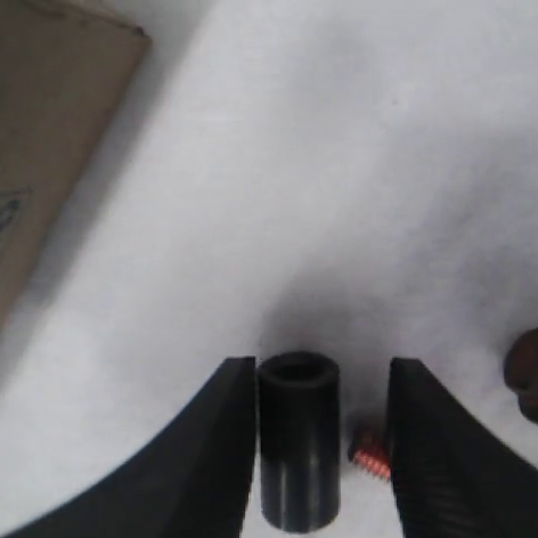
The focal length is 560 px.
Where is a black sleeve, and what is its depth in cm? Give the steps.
Position in the image: (296, 438)
Edge pixels: (259, 442), (340, 441)
Apparent span = √((340 - 259)² + (442 - 441)²) = 81 px
Real span ≈ 1.6 cm
Distance = focal length × real span / apparent span = 560 × 1.6 / 81 = 11.1 cm
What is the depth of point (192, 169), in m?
0.119
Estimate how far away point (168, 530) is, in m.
0.061
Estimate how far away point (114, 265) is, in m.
0.126
